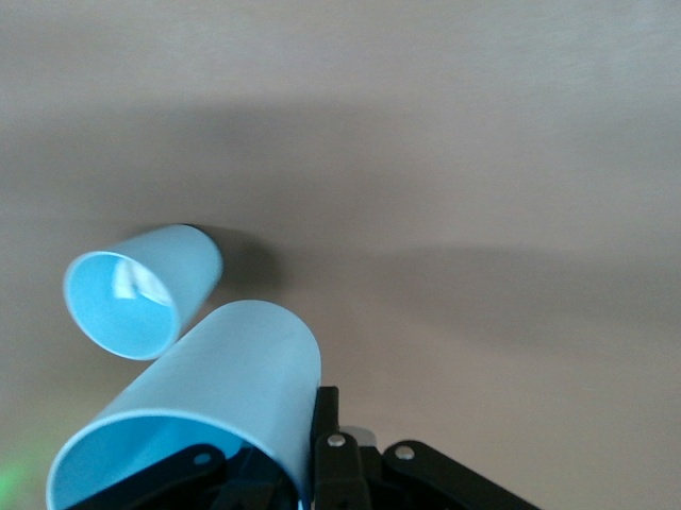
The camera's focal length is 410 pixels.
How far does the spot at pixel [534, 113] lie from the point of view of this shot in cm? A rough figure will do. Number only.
24
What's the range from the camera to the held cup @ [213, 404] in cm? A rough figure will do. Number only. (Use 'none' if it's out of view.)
11
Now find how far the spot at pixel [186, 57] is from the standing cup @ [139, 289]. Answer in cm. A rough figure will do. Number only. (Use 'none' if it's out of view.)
16
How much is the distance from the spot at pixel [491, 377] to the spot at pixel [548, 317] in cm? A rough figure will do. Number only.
6
